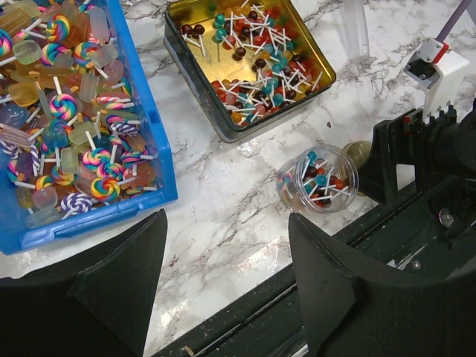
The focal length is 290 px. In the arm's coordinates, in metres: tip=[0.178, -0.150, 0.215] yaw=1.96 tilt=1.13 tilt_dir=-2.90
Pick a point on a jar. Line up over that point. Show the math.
Jar: pixel (317, 181)
Going straight down, the gripper lands at: (184, 237)
Gap right in the image ≈ 0.154 m
Gap up in the image ≈ 0.067 m
Image right, in the arm's axes = (cos(yaw), sin(yaw)) = (cos(1.96), sin(1.96)) = (-0.379, 0.925)
Image up, in the arm's axes = (-sin(yaw), cos(yaw)) = (-0.925, -0.379)
Move = gap right × image right + gap up × image up = 0.154 × (-0.379, 0.925) + 0.067 × (-0.925, -0.379) = (-0.120, 0.117) m
New position = tip + move = (0.178, -0.150) + (-0.120, 0.117) = (0.058, -0.033) m
Distance to move = √((-0.120)² + 0.117²) = 0.168 m
Lined up before moving (within 0.02 m)? 0.168 ≥ 0.02, so no
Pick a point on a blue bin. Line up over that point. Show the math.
Blue bin: pixel (17, 238)
Going straight down, the gripper lands at: (184, 237)
Gap right in the image ≈ -0.148 m
Gap up in the image ≈ -0.005 m
Image right, in the arm's axes = (cos(yaw), sin(yaw)) = (cos(1.96), sin(1.96)) = (-0.379, 0.925)
Image up, in the arm's axes = (-sin(yaw), cos(yaw)) = (-0.925, -0.379)
Move = gap right × image right + gap up × image up = -0.148 × (-0.379, 0.925) + (-0.005) × (-0.925, -0.379) = (0.061, -0.135) m
New position = tip + move = (0.178, -0.150) + (0.061, -0.135) = (0.239, -0.285) m
Distance to move = √(0.061² + (-0.135)²) = 0.148 m
Lined up before moving (within 0.02 m)? 0.148 ≥ 0.02, so no
